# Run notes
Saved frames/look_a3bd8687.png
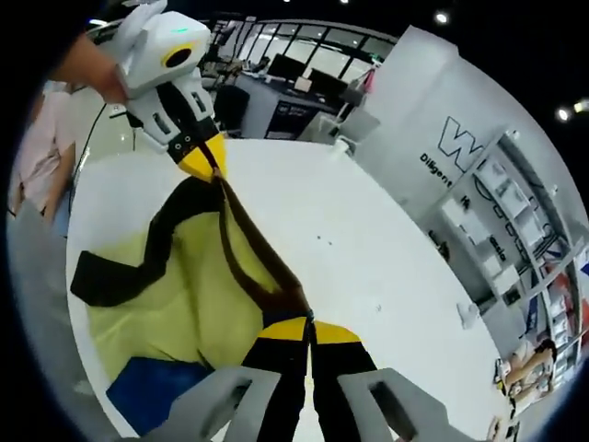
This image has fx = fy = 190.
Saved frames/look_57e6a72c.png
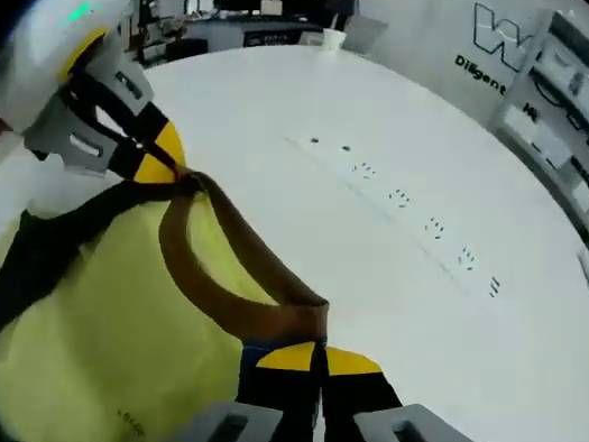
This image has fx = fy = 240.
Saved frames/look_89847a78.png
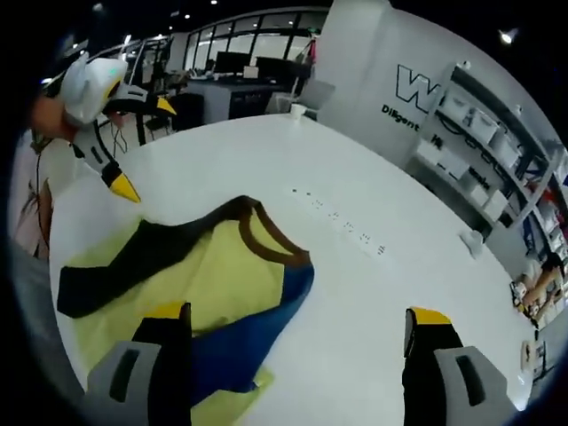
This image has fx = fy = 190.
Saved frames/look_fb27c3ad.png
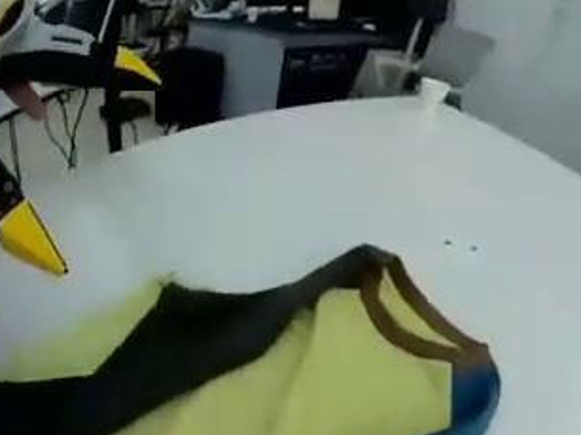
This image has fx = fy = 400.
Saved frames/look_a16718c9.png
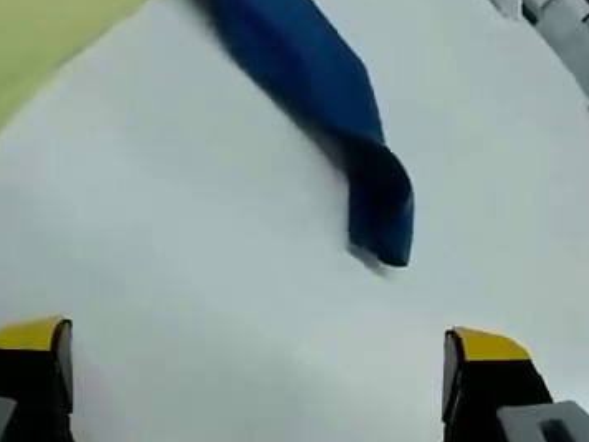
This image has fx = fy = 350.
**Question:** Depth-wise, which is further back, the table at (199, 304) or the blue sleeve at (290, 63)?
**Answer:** The blue sleeve.

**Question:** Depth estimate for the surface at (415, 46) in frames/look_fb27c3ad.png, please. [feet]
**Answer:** 8.0 feet.

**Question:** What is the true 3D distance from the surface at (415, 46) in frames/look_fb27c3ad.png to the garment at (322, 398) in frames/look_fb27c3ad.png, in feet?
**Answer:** 8.6 feet.

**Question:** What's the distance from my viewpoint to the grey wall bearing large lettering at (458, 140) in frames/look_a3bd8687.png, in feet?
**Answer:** 5.3 feet.

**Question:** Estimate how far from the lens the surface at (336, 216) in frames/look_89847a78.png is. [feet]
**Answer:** 1.3 feet.

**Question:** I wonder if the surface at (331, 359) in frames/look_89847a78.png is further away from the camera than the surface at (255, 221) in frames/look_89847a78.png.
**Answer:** No.

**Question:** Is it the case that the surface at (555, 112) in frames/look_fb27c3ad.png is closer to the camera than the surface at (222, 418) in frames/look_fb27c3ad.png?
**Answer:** No.

